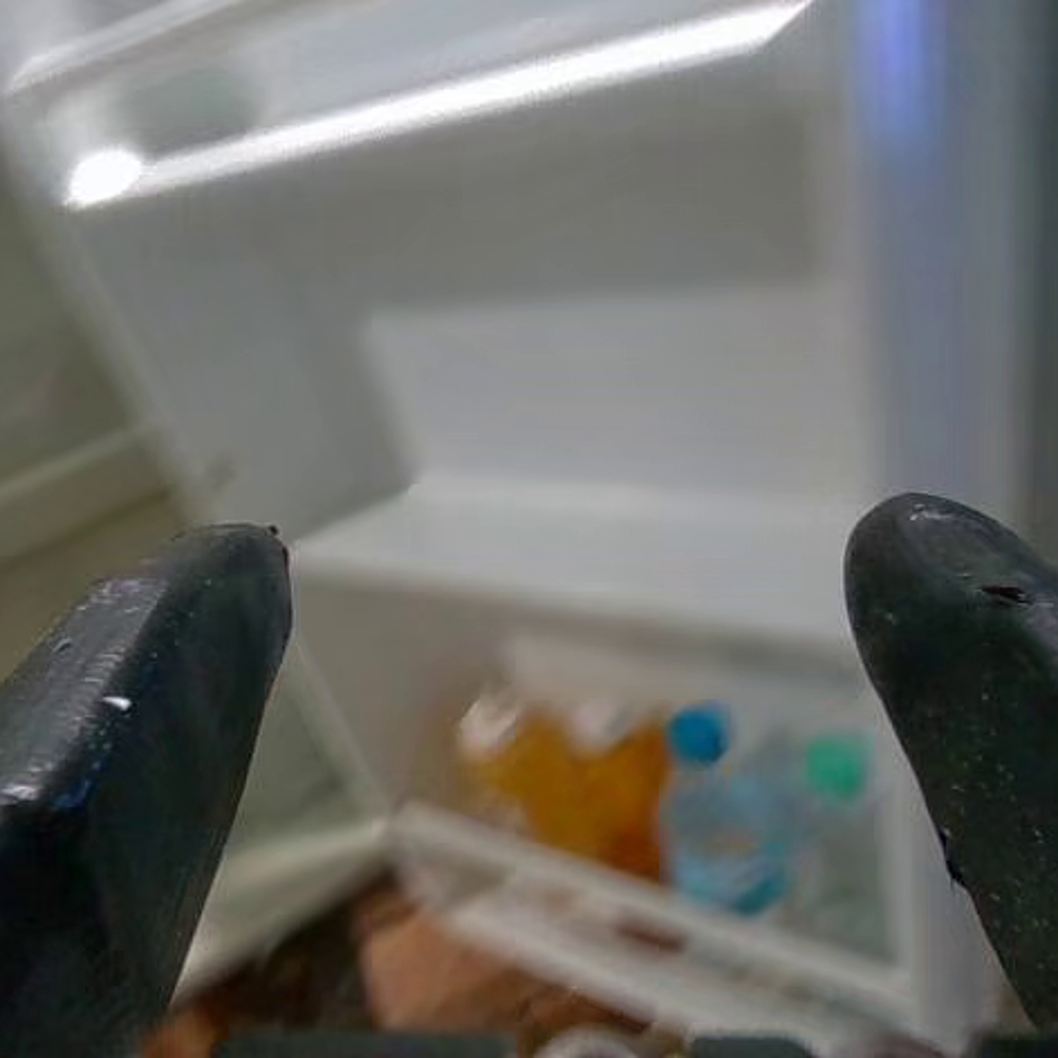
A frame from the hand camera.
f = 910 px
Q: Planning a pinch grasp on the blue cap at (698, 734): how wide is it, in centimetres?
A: 3.2 centimetres
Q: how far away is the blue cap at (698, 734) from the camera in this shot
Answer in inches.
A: 18.9 inches
